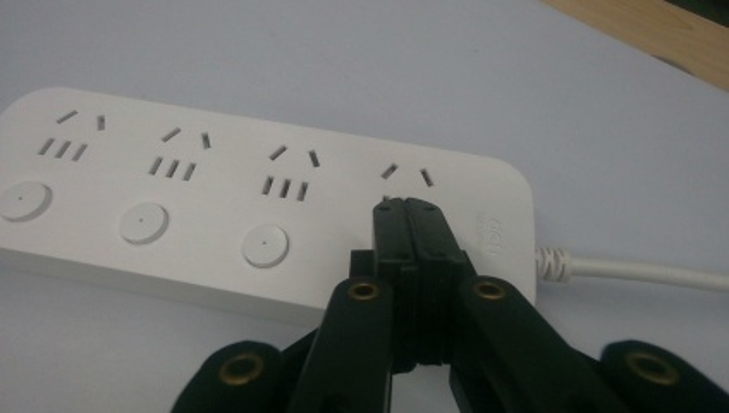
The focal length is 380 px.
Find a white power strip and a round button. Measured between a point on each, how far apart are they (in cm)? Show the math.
White power strip: pixel (183, 203), depth ≈ 12.8 cm
Round button: pixel (267, 240), depth ≈ 12.2 cm
Difference in the image plane ≈ 3.3 cm
Depth difference = 12.8 − 12.2 = 0.6 cm
Distance = √(difference in the image plane² + depth difference²) = √(3.3² + 0.6²) = 3.4 cm
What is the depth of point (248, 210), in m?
0.128
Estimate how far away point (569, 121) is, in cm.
19.4
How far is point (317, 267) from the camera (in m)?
0.119
